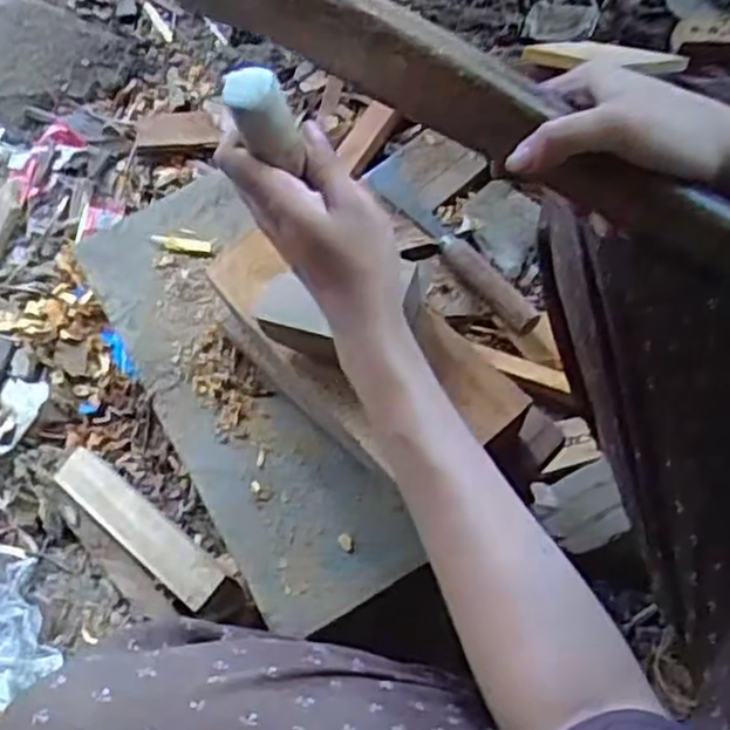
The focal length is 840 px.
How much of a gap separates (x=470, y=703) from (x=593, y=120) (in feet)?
0.951

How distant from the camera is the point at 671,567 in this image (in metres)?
0.512

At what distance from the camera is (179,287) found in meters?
0.810

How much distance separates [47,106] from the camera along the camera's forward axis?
1092 mm

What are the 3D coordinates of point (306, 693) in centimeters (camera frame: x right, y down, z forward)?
(-2.4, 13.3, 34.4)

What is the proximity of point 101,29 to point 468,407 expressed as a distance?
33.33 inches

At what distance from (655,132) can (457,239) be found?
515 millimetres

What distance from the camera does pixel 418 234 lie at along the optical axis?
3.074 feet

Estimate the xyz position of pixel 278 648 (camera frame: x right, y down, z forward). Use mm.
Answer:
(-39, 126, 374)

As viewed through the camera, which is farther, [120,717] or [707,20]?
[707,20]

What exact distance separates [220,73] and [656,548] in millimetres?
889

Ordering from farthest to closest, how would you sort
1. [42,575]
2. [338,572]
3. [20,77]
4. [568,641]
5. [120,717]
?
[20,77] → [42,575] → [338,572] → [568,641] → [120,717]

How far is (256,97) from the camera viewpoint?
0.402 meters

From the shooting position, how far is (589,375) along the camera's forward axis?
0.553 m

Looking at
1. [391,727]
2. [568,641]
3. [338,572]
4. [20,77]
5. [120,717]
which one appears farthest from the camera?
[20,77]

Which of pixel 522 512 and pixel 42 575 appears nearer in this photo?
pixel 522 512

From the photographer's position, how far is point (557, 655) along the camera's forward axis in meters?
0.397

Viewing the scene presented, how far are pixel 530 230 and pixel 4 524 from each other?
64.4 centimetres

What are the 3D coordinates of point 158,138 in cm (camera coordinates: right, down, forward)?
(-26.7, -29.2, 107.2)

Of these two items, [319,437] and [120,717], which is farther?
[319,437]

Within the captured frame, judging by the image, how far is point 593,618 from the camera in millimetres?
402

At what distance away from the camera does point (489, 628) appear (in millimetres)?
408
